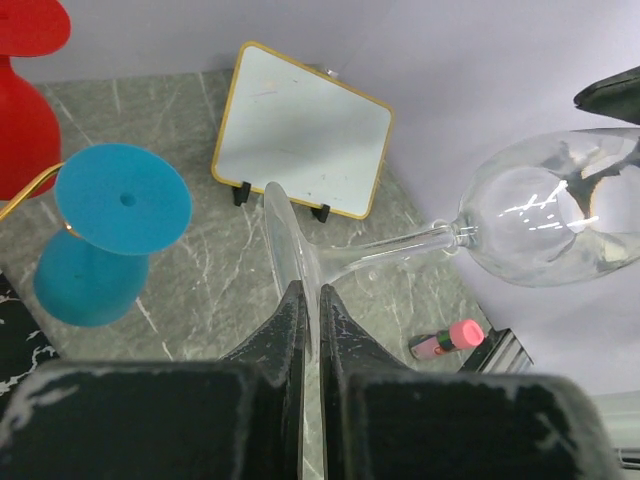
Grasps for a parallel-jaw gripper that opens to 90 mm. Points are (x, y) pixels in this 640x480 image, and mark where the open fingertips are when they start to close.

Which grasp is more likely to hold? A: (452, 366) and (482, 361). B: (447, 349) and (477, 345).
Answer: B

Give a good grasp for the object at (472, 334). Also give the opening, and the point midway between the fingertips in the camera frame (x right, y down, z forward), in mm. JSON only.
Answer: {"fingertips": [[446, 312], [471, 360]], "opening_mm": 83, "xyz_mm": [221, 148, 615]}

